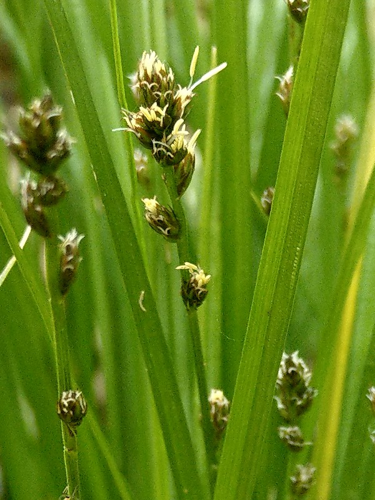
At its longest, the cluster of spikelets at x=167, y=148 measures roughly 0.026m.
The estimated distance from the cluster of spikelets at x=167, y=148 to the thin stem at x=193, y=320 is 0.021m.
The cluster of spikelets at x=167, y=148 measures 0.008m across.
